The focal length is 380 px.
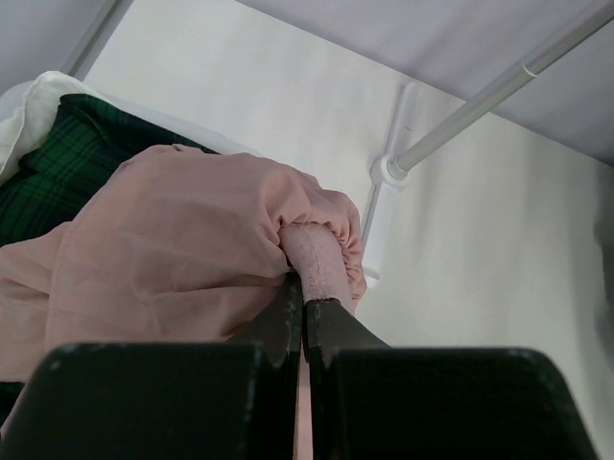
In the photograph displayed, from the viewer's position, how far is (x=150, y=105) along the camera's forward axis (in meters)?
0.492

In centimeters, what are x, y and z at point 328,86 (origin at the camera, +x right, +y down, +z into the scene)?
(3.0, -23.1, 60.2)

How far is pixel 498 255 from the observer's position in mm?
592

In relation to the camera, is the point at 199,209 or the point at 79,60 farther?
the point at 79,60

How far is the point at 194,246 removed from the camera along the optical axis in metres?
0.155

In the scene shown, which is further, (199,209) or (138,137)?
(138,137)

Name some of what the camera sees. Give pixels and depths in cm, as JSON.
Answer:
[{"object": "green plaid cloth", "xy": [53, 158], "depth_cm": 32.8}]

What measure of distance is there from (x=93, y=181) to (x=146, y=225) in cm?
21.1

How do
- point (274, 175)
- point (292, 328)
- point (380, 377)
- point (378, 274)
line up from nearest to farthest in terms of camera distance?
1. point (380, 377)
2. point (292, 328)
3. point (274, 175)
4. point (378, 274)

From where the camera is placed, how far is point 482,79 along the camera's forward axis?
2.143 feet

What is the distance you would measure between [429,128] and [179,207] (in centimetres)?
56.7

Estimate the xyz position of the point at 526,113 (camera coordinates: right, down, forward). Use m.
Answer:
(0.410, -0.220, 0.702)

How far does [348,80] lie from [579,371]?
1.930 ft

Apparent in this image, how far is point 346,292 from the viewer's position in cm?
12.2

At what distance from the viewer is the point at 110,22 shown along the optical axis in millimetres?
538

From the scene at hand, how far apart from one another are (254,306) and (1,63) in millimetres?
464

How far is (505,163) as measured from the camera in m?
0.669

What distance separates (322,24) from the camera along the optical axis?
0.622m
